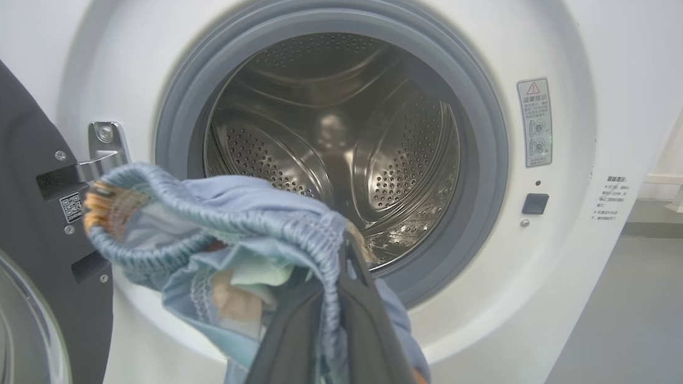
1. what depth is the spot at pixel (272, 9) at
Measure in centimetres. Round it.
approx. 24 centimetres
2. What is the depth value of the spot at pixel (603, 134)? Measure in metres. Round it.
approx. 0.27 metres
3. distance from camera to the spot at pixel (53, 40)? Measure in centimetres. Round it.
approx. 24 centimetres
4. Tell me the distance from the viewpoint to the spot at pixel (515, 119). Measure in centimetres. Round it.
approx. 28 centimetres
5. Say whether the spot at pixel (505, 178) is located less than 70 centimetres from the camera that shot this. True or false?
true
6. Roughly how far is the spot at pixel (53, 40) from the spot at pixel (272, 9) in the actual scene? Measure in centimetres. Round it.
approx. 19 centimetres
